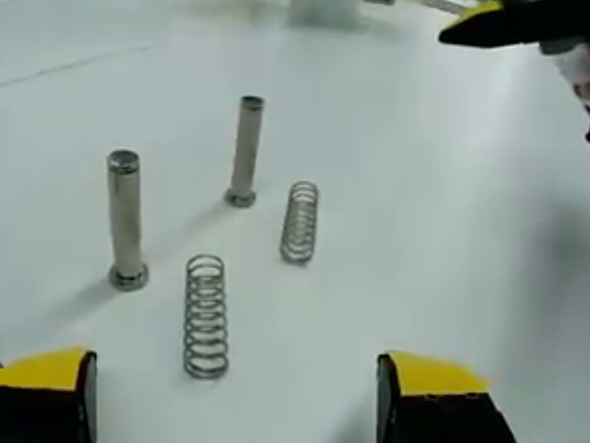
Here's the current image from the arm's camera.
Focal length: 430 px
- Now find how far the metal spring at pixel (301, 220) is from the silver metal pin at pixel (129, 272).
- 9.3 cm
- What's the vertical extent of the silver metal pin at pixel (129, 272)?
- 5.8 cm
